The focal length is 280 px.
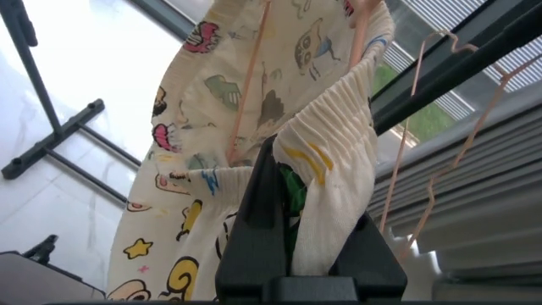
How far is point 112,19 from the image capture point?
1110 mm

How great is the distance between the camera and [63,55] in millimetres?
1003

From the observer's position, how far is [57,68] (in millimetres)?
982

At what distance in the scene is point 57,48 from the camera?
39.35 inches

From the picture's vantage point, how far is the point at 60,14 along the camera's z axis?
1.039 metres

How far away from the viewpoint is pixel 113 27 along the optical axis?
1.102m

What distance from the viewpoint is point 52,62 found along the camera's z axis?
980mm

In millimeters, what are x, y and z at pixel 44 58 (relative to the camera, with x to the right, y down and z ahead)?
(-822, -343, 975)

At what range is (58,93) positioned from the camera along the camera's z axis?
37.89 inches

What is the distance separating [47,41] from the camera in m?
0.995
